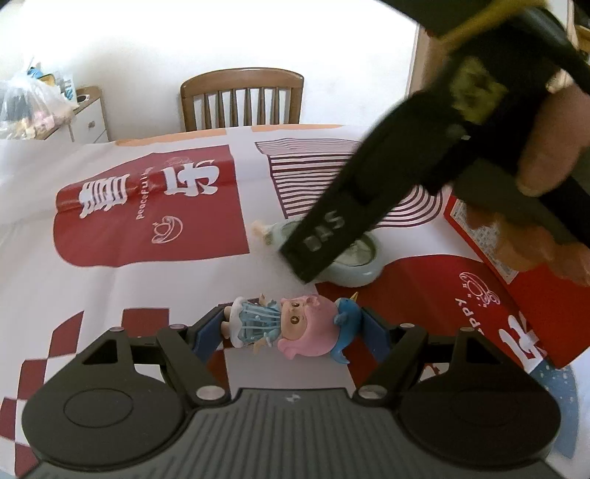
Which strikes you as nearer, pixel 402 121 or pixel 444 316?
pixel 402 121

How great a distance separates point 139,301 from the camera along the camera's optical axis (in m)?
0.162

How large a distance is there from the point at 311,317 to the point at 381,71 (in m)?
1.212

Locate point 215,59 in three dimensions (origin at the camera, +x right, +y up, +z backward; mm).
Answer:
(-272, 660, -793)

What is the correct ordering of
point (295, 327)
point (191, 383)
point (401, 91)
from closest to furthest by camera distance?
point (191, 383) < point (295, 327) < point (401, 91)

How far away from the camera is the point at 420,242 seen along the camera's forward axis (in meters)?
0.223

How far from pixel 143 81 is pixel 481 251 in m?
1.075

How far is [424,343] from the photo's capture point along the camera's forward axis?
0.272 ft

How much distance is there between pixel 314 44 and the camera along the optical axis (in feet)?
2.755

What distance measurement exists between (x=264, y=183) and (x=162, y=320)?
17.0cm

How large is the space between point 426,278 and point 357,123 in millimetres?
1109

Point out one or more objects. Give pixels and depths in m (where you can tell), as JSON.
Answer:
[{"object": "doll", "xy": [286, 326], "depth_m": 0.124}, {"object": "red box", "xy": [546, 295]}, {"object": "wooden chair", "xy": [242, 79], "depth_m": 0.841}]

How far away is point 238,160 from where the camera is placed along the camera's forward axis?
280 mm

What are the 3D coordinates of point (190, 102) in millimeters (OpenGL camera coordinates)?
(-345, 483, -801)

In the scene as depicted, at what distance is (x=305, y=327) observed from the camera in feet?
0.398

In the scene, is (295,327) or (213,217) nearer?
(295,327)

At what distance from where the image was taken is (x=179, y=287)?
175 millimetres

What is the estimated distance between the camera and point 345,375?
0.463ft
